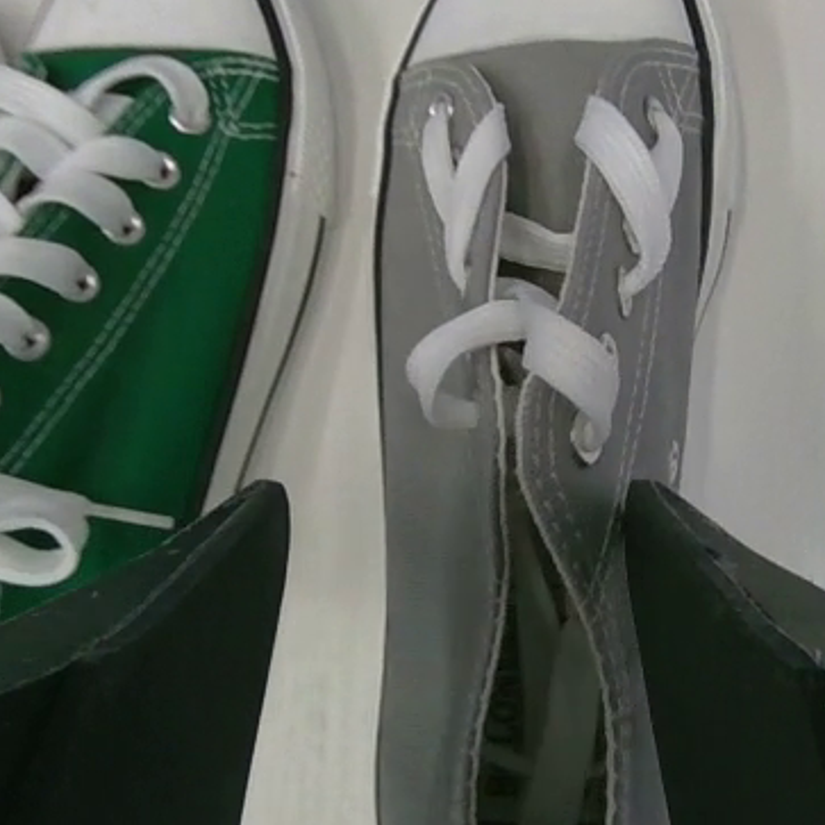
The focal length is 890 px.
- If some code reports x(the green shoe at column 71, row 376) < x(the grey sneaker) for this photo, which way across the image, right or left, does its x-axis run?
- Right
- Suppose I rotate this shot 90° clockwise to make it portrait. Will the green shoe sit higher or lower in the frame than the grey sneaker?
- Higher
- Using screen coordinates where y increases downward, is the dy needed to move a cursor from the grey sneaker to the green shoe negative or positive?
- Positive
